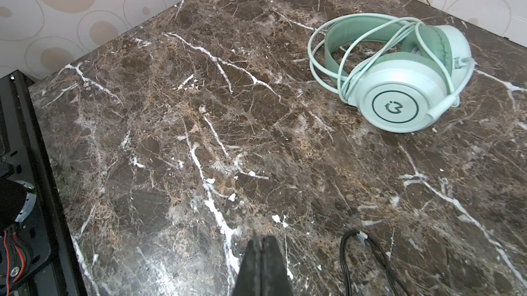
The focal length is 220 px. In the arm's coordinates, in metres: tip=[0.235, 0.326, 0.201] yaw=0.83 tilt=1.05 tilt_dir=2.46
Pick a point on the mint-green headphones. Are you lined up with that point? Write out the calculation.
Mint-green headphones: at (400, 87)
Where the gripper would land if lowered vertically: (277, 267)
Offset right in the image ≈ 0.153 m
Offset up in the image ≈ 0.162 m
Image right, in the arm's axes = (cos(yaw), sin(yaw)) = (cos(0.83), sin(0.83)) = (0.675, 0.738)
Image up, in the arm's axes = (-sin(yaw), cos(yaw)) = (-0.738, 0.675)
Move = offset right × image right + offset up × image up = 0.153 × (0.675, 0.738) + 0.162 × (-0.738, 0.675) = (-0.016, 0.222) m
Goal = tip + move = (0.235, 0.326) + (-0.016, 0.222) = (0.219, 0.548) m
Length of the move = √((-0.016)² + 0.222²) = 0.223 m
Lined up (within 0.02 m)? 0.223 ≥ 0.02, so no
